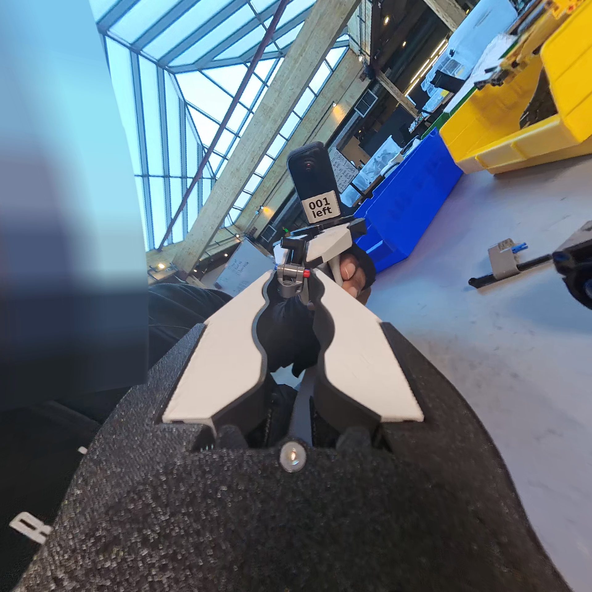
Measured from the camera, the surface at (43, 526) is 16 cm away.
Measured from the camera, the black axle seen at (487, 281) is 21 cm away.
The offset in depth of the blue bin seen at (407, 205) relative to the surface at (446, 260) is 13 cm.
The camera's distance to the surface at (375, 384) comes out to 7 cm.
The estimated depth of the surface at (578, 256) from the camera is 11 cm.
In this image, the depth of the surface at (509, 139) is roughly 26 cm.
